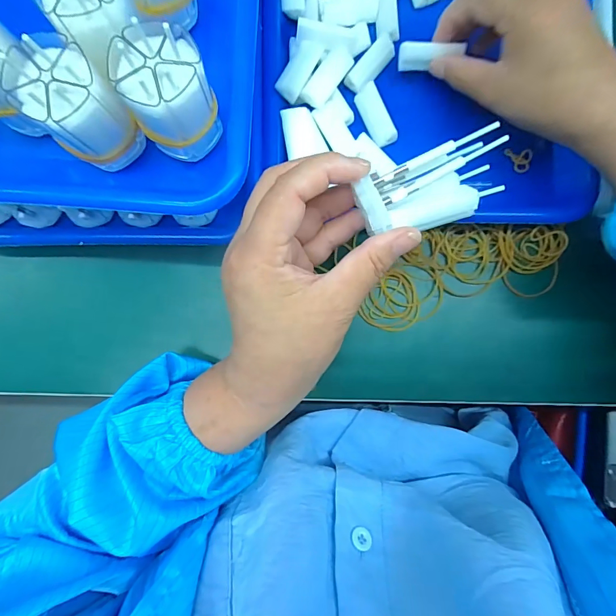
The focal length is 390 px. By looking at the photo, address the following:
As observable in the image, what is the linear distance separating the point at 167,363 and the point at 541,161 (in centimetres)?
32.5

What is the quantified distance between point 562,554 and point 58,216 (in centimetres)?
39.6

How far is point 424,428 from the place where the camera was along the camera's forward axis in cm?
29.2

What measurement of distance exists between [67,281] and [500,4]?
0.370 meters

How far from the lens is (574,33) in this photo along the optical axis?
0.730ft

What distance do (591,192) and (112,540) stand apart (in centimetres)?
39.3

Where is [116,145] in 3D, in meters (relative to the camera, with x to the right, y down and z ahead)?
(-0.102, -0.086, 0.207)

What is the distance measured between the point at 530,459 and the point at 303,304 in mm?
244

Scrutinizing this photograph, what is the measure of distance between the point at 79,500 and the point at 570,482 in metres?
0.307

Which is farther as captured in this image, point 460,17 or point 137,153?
point 460,17

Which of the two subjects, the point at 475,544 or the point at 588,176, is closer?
the point at 475,544

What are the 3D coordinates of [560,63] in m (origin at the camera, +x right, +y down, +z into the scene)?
(0.147, -0.143, 0.228)

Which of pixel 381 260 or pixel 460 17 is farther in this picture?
pixel 460 17

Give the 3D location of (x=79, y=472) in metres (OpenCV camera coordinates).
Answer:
(-0.130, 0.094, 0.222)

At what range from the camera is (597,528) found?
222 millimetres

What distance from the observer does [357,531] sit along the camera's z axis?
0.224 metres

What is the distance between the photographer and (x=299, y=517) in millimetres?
209

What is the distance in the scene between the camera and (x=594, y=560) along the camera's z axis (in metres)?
0.199

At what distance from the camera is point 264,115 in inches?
11.37

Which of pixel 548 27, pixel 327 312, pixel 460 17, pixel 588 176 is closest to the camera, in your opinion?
pixel 327 312

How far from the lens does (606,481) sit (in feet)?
1.702

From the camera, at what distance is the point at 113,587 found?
0.736 ft

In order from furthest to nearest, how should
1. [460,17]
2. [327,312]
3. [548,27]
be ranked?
[460,17] → [548,27] → [327,312]
